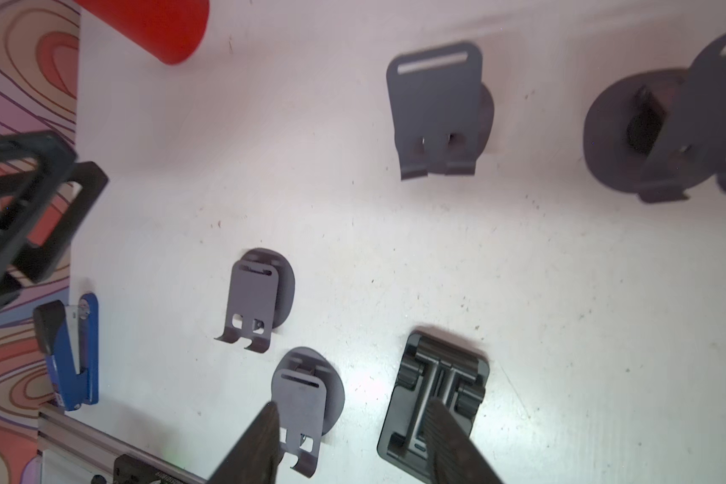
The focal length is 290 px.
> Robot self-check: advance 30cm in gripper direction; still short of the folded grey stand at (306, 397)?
no
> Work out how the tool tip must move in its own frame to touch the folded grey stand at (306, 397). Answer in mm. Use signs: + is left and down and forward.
(50, 156, 130)
